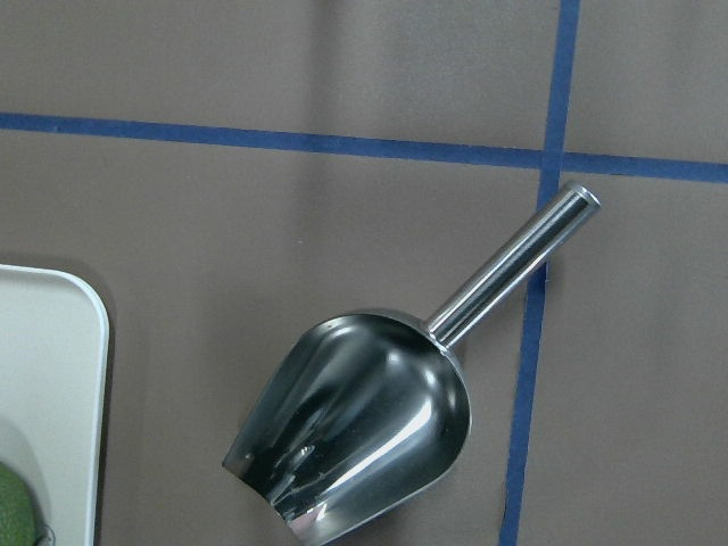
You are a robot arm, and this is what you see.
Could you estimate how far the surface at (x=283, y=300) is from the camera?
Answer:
30.3 centimeters.
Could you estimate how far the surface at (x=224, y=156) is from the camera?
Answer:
30.3 centimeters.
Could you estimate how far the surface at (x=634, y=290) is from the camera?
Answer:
28.1 centimeters.
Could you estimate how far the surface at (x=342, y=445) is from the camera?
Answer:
27.4 centimeters.
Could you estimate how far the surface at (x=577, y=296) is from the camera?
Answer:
28.4 centimeters.
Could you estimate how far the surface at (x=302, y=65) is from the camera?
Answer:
29.5 centimeters.
